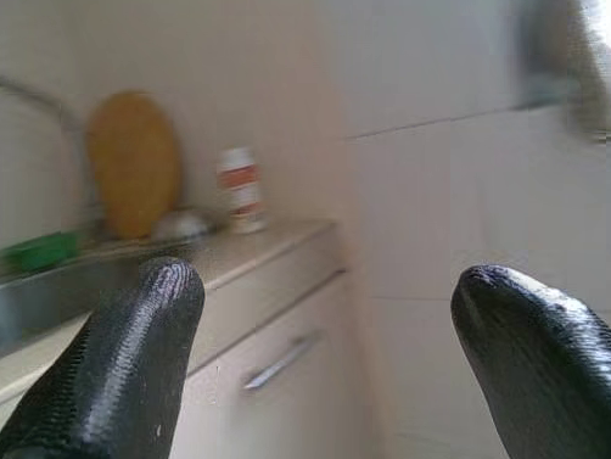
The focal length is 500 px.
the orange-brown board depth value:
90 cm
point (385, 290) z distance from camera:
76 cm
distant one of point (503, 93), point (178, 70):
point (178, 70)
